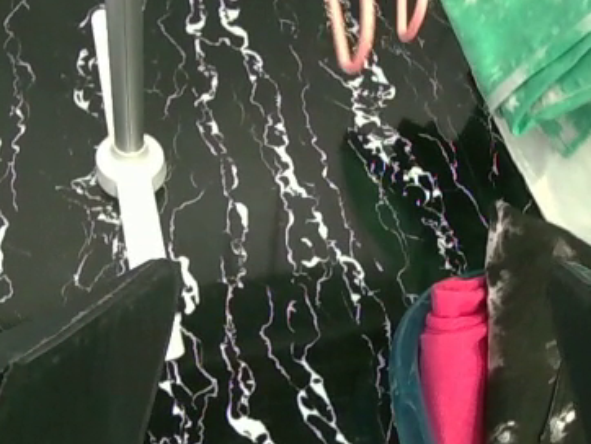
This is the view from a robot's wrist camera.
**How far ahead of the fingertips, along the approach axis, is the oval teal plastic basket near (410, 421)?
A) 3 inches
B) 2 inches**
A)

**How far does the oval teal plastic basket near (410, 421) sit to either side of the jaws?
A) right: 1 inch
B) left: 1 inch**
A)

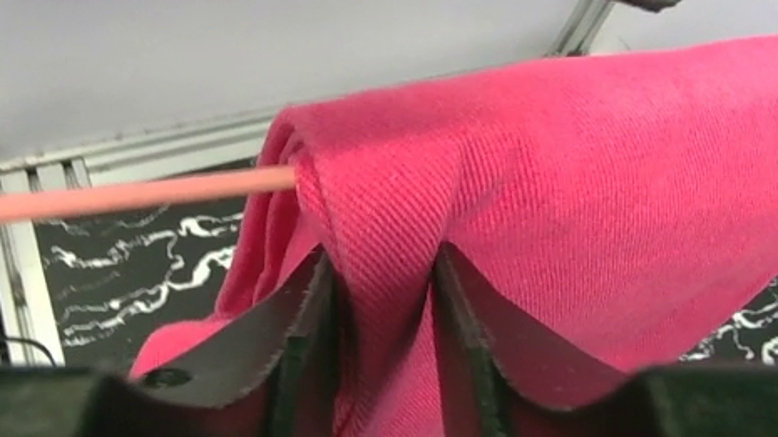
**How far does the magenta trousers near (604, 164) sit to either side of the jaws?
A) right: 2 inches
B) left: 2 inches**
A)

